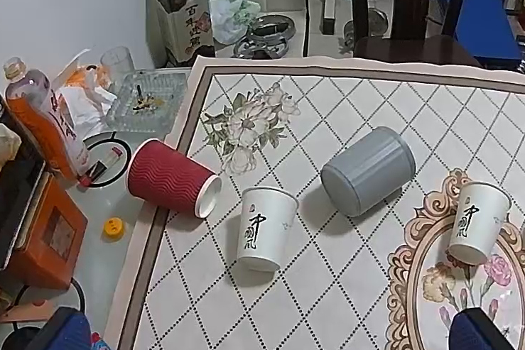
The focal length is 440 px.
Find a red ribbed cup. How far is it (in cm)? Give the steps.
Pixel: (172, 186)
Edge pixels: (161, 207), (185, 156)
Apparent size = sqrt((185 - 161)^2 + (207 - 156)^2) = 56 px
Actual size ≈ 7.6 cm
Distance = focal length * actual size / apparent size = 440 * 7.6 / 56 = 59.7 cm
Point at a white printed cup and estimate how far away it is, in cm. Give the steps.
Pixel: (262, 228)
Edge pixels: (239, 225), (287, 234)
Apparent size = sqrt((287 - 239)^2 + (234 - 225)^2) = 49 px
Actual size ≈ 5.9 cm
Distance = focal length * actual size / apparent size = 440 * 5.9 / 49 = 53.0 cm
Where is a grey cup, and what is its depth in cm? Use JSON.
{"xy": [367, 170], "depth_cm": 53.4}
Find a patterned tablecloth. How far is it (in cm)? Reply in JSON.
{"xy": [321, 341], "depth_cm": 48.7}
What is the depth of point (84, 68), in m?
0.741
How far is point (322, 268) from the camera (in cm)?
54.3
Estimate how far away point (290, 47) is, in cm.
129.9
